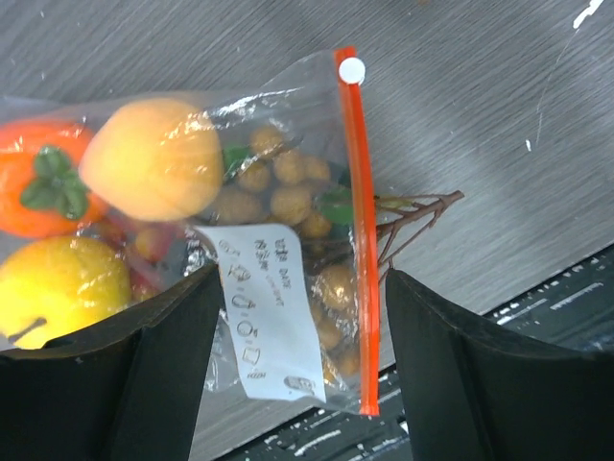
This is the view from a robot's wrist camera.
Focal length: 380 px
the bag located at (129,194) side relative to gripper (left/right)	Left
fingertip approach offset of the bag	0.075 metres
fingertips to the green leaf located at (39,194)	0.185 metres
